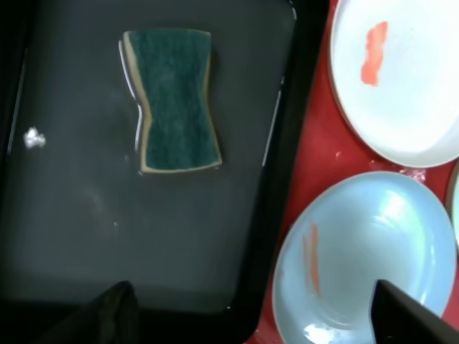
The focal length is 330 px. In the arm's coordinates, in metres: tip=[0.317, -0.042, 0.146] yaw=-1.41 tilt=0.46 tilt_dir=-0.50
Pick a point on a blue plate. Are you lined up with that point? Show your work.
Blue plate: pixel (365, 264)
Where the gripper would land: (192, 207)
Gap right in the picture ≈ 0.156 m
Gap up in the picture ≈ -0.060 m
Picture right, in the arm's axes = (cos(yaw), sin(yaw)) = (cos(-1.41), sin(-1.41)) = (0.160, -0.987)
Picture up, in the arm's axes = (-sin(yaw), cos(yaw)) = (0.987, 0.160)
Move = gap right × picture right + gap up × picture up = 0.156 × (0.160, -0.987) + (-0.060) × (0.987, 0.160) = (-0.034, -0.164) m
Target = tip + move = (0.317, -0.042) + (-0.034, -0.164) = (0.283, -0.206) m
Length of the move = √((-0.034)² + (-0.164)²) = 0.167 m
Lined up (within 0.02 m)? 0.167 ≥ 0.02, so no
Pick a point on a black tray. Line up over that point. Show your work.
Black tray: pixel (83, 202)
Where the gripper would land: (192, 207)
Gap right in the picture ≈ -0.074 m
Gap up in the picture ≈ 0.007 m
Picture right, in the arm's axes = (cos(yaw), sin(yaw)) = (cos(-1.41), sin(-1.41)) = (0.160, -0.987)
Picture up, in the arm's axes = (-sin(yaw), cos(yaw)) = (0.987, 0.160)
Move = gap right × picture right + gap up × picture up = -0.074 × (0.160, -0.987) + 0.007 × (0.987, 0.160) = (-0.005, 0.074) m
Target = tip + move = (0.317, -0.042) + (-0.005, 0.074) = (0.312, 0.032) m
Length of the move = √((-0.005)² + 0.074²) = 0.074 m
Lined up before the move (within 0.02 m)? 0.074 ≥ 0.02, so no
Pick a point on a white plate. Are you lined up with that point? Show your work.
White plate: pixel (419, 70)
Where the gripper would land: (192, 207)
Gap right in the picture ≈ 0.201 m
Gap up in the picture ≈ 0.117 m
Picture right, in the arm's axes = (cos(yaw), sin(yaw)) = (cos(-1.41), sin(-1.41)) = (0.160, -0.987)
Picture up, in the arm's axes = (-sin(yaw), cos(yaw)) = (0.987, 0.160)
Move = gap right × picture right + gap up × picture up = 0.201 × (0.160, -0.987) + 0.117 × (0.987, 0.160) = (0.148, -0.180) m
Target = tip + move = (0.317, -0.042) + (0.148, -0.180) = (0.465, -0.222) m
Length of the move = √(0.148² + (-0.180)²) = 0.233 m
Lined up (within 0.02 m)? 0.233 ≥ 0.02, so no
